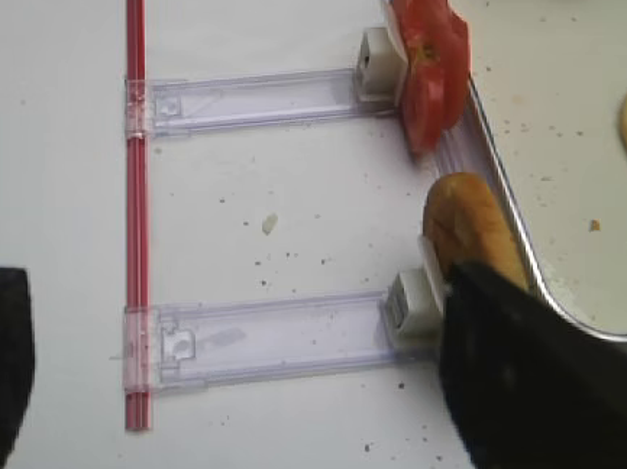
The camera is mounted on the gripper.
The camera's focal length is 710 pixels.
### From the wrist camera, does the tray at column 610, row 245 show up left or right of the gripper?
Right.

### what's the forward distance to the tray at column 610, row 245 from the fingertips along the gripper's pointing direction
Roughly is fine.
21cm.

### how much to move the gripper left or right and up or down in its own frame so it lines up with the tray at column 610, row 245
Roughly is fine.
19cm right, 10cm down.

